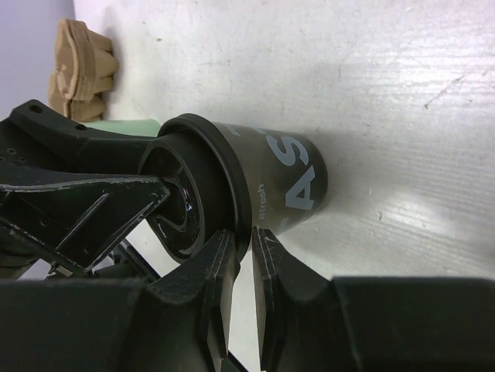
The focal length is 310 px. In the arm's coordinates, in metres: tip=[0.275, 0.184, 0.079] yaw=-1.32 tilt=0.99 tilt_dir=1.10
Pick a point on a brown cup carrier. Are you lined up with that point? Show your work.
Brown cup carrier: pixel (87, 65)
Spot straight below the gripper: (263, 215)
Error right in the picture ≈ -0.406 m
Error up in the picture ≈ 0.104 m
Picture right, in the arm's axes = (cos(yaw), sin(yaw)) = (cos(-1.32), sin(-1.32)) = (0.248, -0.969)
Picture up, in the arm's axes = (-sin(yaw), cos(yaw)) = (0.969, 0.248)
Move = error right × picture right + error up × picture up = -0.406 × (0.248, -0.969) + 0.104 × (0.969, 0.248) = (0.000, 0.419) m
New position = tip + move = (0.275, 0.184) + (0.000, 0.419) = (0.275, 0.603) m
Length of the move = √(0.000² + 0.419²) = 0.419 m
Lined up (within 0.02 m)? 0.419 ≥ 0.02, so no
